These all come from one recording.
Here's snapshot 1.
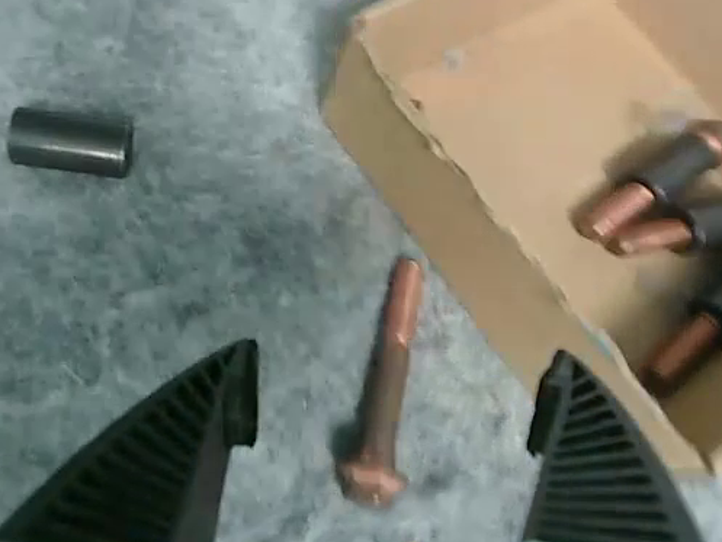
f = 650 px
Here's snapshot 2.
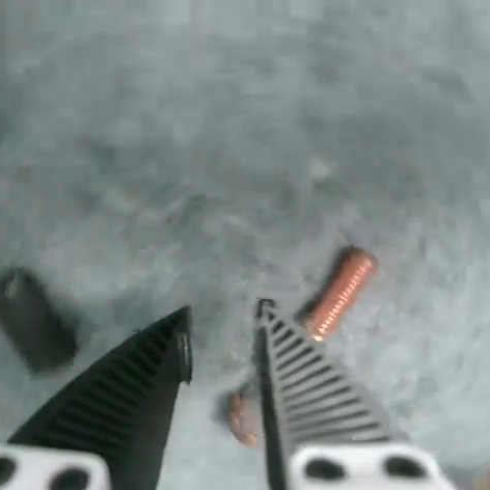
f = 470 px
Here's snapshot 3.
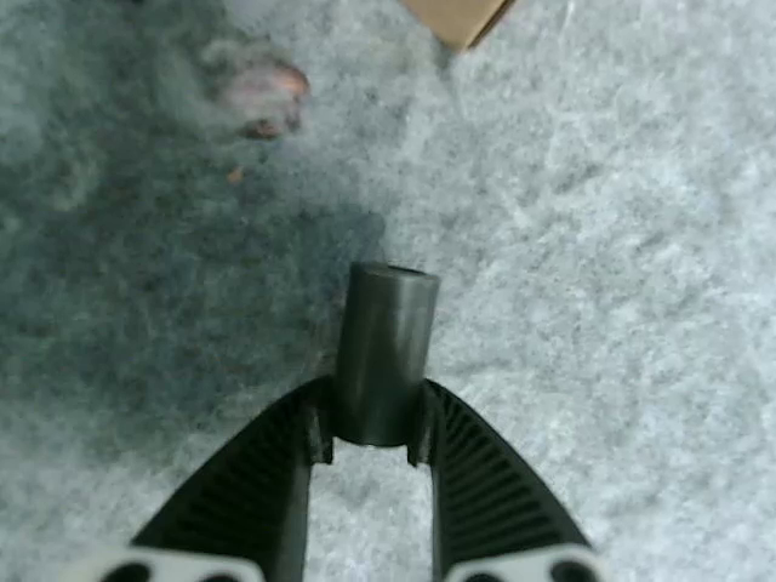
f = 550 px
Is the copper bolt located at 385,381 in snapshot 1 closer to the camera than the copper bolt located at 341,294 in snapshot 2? No
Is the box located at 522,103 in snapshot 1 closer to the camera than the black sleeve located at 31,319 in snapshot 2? No
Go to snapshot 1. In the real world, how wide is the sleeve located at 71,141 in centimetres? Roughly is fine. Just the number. 2
